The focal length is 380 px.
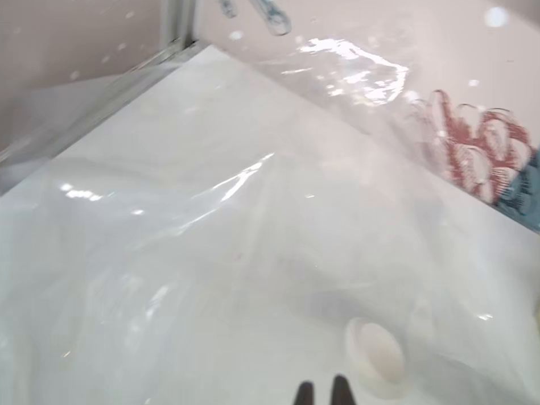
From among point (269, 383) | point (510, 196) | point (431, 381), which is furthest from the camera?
point (510, 196)

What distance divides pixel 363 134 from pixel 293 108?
0.108m

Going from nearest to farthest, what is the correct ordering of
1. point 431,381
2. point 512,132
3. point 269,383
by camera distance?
point 269,383
point 431,381
point 512,132

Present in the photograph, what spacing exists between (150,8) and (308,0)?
8.62 inches

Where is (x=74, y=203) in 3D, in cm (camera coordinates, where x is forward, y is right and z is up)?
(38.1, -17.6, 0.0)

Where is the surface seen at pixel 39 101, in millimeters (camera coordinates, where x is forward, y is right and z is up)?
(456, -251, 107)

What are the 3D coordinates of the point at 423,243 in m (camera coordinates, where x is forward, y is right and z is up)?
(0.454, 0.190, -0.047)

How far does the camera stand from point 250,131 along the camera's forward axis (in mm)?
491

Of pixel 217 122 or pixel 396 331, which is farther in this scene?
pixel 217 122

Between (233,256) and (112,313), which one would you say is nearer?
(112,313)

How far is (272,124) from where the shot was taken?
0.507 m

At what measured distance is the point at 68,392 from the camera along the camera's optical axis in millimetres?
296

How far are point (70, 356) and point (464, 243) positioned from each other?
0.429 metres

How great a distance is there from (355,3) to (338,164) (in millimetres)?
204

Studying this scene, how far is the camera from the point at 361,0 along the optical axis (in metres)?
0.481

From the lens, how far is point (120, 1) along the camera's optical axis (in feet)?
1.596

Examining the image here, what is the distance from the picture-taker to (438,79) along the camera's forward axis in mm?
498

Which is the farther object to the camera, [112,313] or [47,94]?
[47,94]

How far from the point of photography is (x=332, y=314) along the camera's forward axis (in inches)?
14.65

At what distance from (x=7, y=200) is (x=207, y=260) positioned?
178mm

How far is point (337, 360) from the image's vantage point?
13.71 inches

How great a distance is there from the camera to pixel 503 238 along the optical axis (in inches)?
19.41

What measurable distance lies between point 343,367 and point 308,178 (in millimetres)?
207
